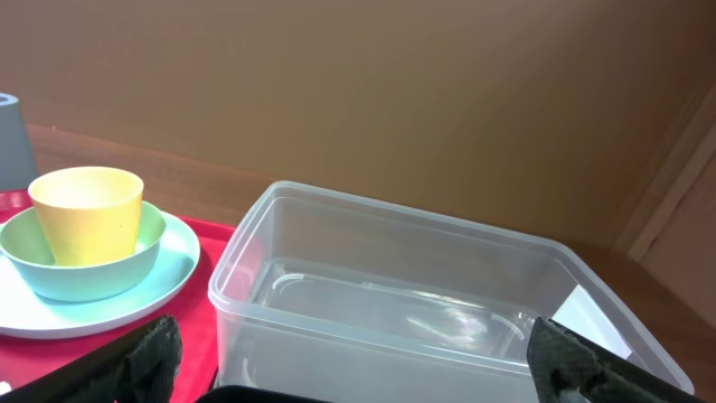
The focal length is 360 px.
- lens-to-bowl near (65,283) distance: 0.27 m
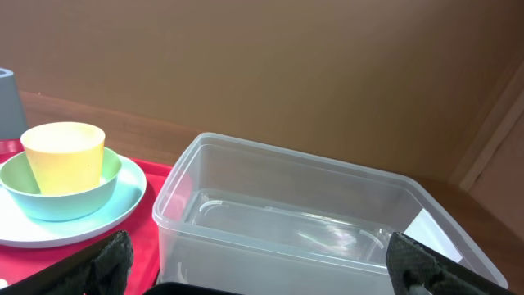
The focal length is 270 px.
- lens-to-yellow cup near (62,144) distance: 0.29 m
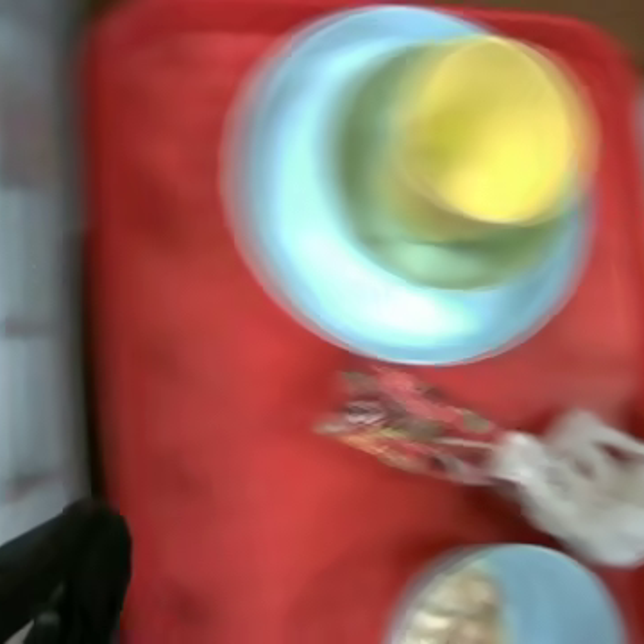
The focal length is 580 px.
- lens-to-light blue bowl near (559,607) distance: 0.31 m
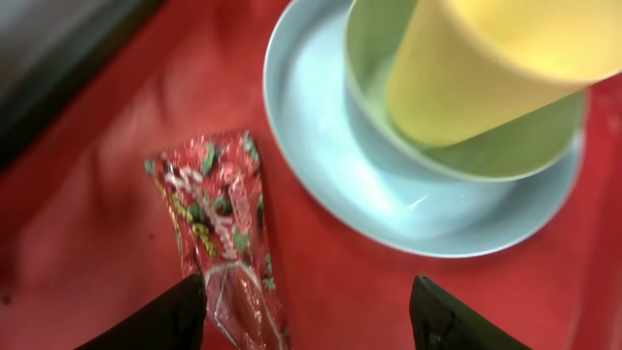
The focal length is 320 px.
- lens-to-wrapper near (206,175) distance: 0.16 m
